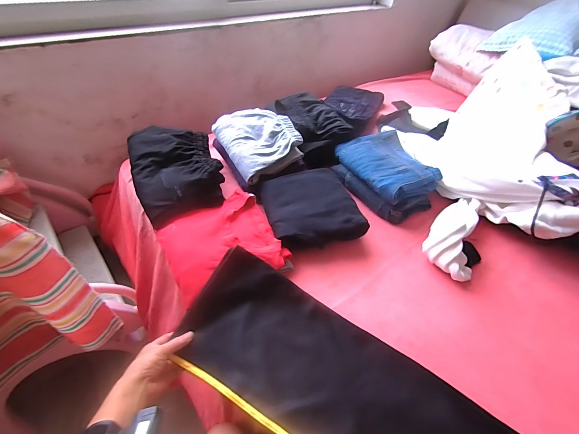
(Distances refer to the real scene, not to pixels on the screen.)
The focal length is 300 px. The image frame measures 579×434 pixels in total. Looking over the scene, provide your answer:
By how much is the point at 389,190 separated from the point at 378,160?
0.371ft

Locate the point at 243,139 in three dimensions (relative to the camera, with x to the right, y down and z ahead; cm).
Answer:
(-11.7, -19.8, 76.1)

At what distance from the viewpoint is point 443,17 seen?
1.537 metres

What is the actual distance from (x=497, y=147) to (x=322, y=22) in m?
0.780

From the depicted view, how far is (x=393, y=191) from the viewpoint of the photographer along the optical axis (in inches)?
27.17

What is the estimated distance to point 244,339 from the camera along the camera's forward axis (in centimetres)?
51.5

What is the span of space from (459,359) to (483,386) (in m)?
0.049

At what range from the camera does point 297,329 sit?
52.1 cm

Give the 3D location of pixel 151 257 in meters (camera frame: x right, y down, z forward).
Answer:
(-0.341, 0.100, 0.732)

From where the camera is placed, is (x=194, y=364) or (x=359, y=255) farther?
(x=359, y=255)

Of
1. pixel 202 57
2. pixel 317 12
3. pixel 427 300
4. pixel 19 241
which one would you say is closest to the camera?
pixel 19 241

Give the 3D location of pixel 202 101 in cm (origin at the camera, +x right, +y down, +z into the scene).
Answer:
(-29.6, -39.3, 100.4)

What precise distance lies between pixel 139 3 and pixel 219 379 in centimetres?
102.1

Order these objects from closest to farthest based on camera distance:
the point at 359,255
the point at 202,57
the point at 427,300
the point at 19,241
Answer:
the point at 19,241, the point at 427,300, the point at 359,255, the point at 202,57

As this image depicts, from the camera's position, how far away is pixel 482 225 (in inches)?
29.76

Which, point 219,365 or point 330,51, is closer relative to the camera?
point 219,365

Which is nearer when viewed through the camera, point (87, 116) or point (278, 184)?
point (278, 184)

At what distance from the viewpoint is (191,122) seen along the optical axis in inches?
40.29

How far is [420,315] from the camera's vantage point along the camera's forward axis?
0.581 meters

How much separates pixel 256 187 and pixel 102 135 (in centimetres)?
53.5

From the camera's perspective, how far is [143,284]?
29.28 inches

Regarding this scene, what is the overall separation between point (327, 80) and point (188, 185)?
901mm

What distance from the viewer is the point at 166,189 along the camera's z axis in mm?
638
